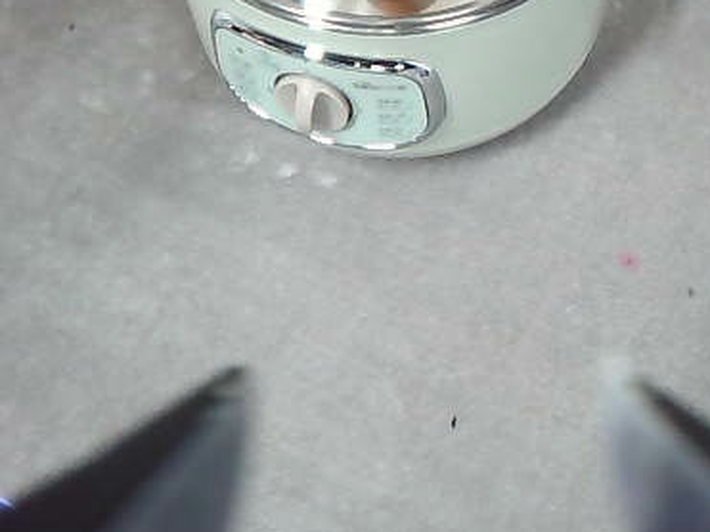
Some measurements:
Query: What distance separates the point at (x=297, y=188) from the point at (x=180, y=257)?
A: 5 cm
B: 8 cm
Result: B
Query: Is the point at (x=299, y=56) or the point at (x=169, y=29) the nearer one?
A: the point at (x=299, y=56)
B: the point at (x=169, y=29)
Result: A
Query: Depth of the point at (x=48, y=253) from the viewer?
A: 142 cm
B: 85 cm
C: 239 cm
D: 51 cm
Result: D
Query: What distance is the point at (x=297, y=188) from the camera at?
A: 29 cm
B: 16 cm
C: 51 cm
D: 9 cm
Result: C
Query: Compute the depth of the point at (x=441, y=330) in camera coordinates.
A: 47 cm
B: 24 cm
C: 12 cm
Result: A
